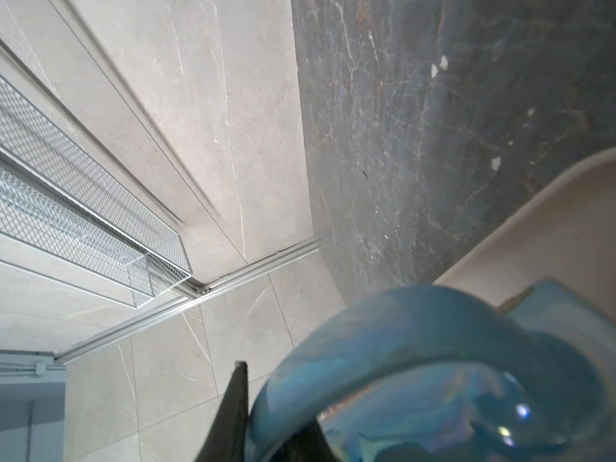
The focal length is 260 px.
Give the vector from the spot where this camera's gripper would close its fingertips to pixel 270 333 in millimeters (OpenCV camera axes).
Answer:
(-105, 235, 674)

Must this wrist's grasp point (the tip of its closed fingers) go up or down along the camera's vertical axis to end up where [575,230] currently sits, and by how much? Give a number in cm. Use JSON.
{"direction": "up", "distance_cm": 5.1}

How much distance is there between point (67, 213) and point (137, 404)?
63.4 cm

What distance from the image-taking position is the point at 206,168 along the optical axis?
0.440m

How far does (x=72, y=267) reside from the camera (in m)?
0.471

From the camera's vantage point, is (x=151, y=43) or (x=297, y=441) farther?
(x=151, y=43)

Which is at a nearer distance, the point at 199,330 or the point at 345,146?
the point at 345,146

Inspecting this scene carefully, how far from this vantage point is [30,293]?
0.475 m

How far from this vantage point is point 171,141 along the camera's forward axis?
37.0 centimetres

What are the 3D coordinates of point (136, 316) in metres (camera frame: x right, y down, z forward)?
(-0.556, 0.257, 0.763)

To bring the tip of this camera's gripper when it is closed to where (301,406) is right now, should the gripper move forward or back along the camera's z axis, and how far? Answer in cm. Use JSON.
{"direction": "back", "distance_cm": 2.4}

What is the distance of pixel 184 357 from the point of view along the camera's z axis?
749 millimetres

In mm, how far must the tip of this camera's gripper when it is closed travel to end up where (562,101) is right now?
135

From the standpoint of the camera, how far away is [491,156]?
13.5 cm

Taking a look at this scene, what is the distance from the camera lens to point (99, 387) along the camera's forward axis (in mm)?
725

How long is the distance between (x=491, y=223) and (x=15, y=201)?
50.9cm

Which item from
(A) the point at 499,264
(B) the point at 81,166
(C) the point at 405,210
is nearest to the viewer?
(A) the point at 499,264

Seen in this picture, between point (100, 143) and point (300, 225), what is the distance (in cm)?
51.1

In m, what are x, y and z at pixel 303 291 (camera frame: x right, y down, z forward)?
(-0.020, 0.176, 0.815)

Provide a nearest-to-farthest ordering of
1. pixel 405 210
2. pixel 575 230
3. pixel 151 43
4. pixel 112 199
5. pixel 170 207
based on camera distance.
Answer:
pixel 575 230 → pixel 405 210 → pixel 151 43 → pixel 112 199 → pixel 170 207

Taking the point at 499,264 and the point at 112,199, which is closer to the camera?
the point at 499,264

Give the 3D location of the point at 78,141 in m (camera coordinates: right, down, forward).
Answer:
(-0.310, -0.113, 0.307)

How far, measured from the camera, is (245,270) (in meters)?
0.825

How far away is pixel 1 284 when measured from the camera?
424mm

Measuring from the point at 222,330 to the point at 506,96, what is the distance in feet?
2.690

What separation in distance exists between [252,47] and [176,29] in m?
0.092

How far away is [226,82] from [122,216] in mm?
300
